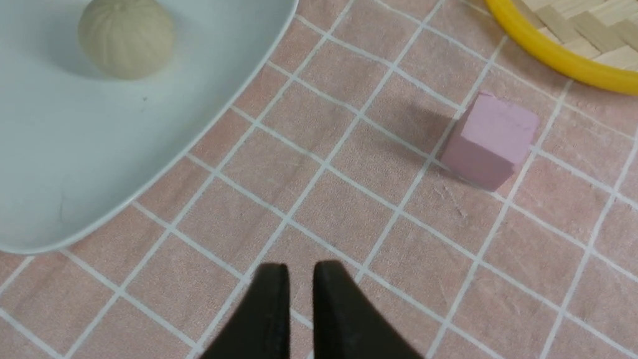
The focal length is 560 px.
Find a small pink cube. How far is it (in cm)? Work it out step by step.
Pixel: (492, 136)
Edge pixels: (470, 181), (509, 103)
Size in pixels = sqrt((509 - 470)**2 + (181 - 103)**2) = 87 px
Real size ~ 4.8 cm
Depth = focal length * real size / size in pixels = 560 * 4.8 / 87 = 30.9 cm
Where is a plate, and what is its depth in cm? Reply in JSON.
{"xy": [24, 143], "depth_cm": 31.7}
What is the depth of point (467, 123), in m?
0.302
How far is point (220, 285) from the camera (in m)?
0.290
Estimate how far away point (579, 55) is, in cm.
35.3
